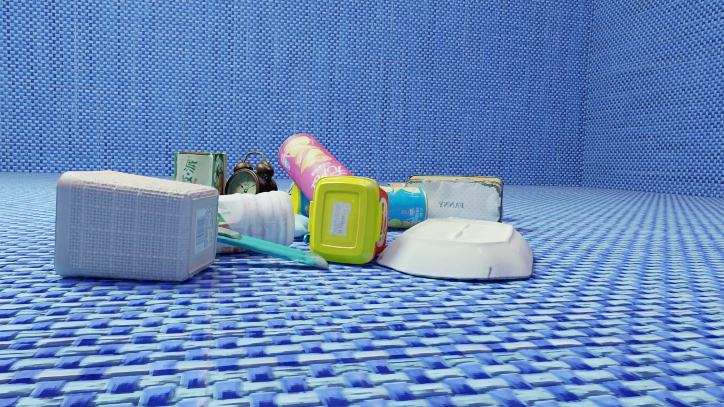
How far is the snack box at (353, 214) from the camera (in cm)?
57.2
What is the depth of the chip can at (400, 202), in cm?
82.5
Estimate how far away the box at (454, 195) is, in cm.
90.2
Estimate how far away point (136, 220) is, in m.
0.422
